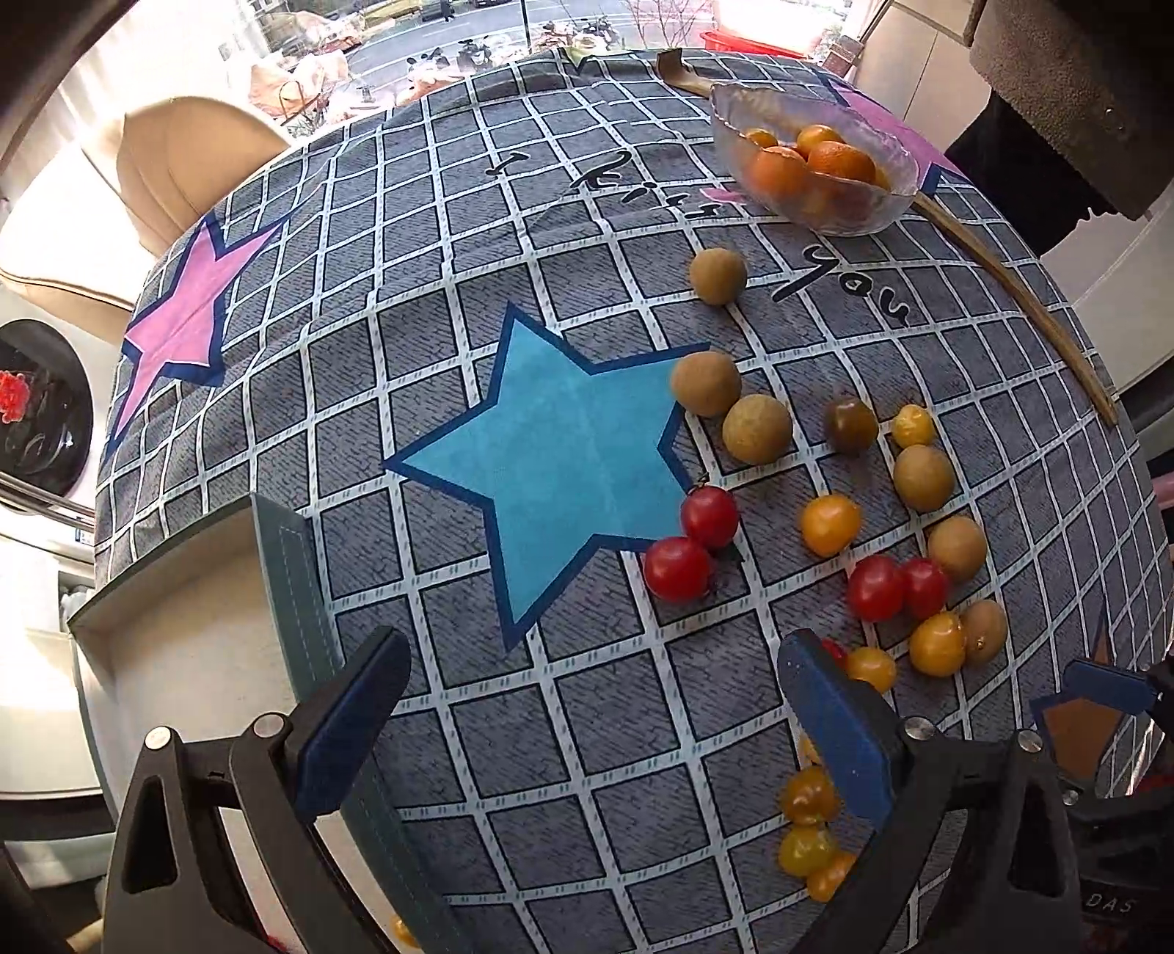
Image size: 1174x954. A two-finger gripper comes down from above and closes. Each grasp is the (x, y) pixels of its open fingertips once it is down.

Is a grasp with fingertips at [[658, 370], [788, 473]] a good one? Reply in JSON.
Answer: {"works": true}

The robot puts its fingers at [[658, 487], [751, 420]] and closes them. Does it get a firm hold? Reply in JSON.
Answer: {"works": false, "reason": "finger_hits_object"}

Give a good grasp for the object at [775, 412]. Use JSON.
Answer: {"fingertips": [[688, 451], [765, 381]]}

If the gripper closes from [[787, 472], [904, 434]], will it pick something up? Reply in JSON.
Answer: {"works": false, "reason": "blocked"}

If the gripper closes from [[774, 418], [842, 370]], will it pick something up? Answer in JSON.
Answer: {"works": false, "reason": "misses"}

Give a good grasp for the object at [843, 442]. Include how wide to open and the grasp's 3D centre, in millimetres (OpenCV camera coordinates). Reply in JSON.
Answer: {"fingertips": [[804, 459], [880, 414]], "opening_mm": 47, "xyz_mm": [101, -26, 160]}

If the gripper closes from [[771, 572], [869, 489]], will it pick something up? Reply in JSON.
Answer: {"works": true}

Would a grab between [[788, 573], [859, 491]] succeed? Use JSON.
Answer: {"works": true}

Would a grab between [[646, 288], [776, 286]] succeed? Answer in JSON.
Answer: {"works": true}

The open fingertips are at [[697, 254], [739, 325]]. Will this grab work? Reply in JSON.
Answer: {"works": true}

